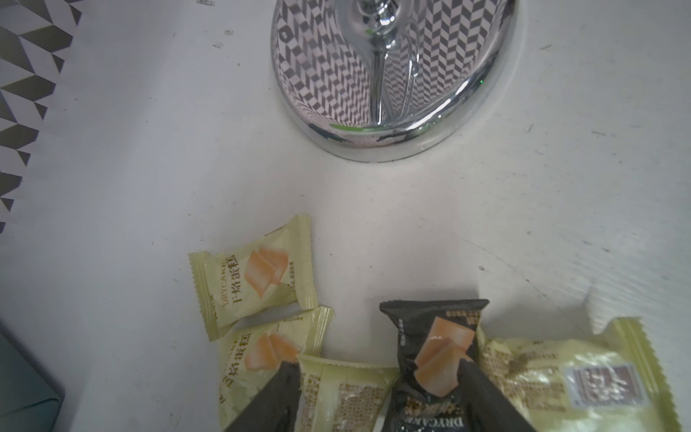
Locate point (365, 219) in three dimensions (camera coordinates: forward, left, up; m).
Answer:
(0.156, -0.002, 0.005)

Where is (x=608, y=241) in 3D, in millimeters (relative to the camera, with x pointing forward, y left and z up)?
(121, -123, -6)

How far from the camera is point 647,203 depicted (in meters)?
0.118

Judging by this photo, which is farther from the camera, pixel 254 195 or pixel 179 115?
pixel 179 115

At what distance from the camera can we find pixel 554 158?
0.429 feet

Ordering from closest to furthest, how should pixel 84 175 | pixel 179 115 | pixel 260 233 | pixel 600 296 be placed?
pixel 600 296
pixel 260 233
pixel 179 115
pixel 84 175

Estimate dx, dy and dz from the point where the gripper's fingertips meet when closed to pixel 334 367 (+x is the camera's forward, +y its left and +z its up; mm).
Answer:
(29, 15, -17)

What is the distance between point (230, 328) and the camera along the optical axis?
160 mm

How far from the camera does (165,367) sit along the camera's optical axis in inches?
7.44

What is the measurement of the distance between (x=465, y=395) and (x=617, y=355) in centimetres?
7.1

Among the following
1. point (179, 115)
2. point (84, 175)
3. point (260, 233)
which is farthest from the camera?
point (84, 175)

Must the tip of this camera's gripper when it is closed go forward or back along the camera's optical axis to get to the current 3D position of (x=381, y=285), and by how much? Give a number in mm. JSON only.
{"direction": "forward", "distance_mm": 53}

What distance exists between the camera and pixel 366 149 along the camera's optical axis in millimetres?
151

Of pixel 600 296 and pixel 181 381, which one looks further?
pixel 181 381

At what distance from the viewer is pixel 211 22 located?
21.0cm

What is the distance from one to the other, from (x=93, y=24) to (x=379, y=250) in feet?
1.241

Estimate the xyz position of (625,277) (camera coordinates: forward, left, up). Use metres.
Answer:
(0.117, -0.128, -0.022)

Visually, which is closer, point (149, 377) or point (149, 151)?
point (149, 377)

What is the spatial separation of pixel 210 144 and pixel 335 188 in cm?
12.0

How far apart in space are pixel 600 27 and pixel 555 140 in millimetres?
62

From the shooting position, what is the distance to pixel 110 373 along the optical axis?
20.5 cm

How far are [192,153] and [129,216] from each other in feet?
0.276

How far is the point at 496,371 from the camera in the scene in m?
0.106

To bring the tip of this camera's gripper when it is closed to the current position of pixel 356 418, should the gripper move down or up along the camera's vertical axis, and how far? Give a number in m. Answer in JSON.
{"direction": "down", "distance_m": 0.035}

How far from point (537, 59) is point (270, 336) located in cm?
21.3

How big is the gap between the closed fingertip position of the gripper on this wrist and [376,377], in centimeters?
3.5

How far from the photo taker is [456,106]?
0.441ft
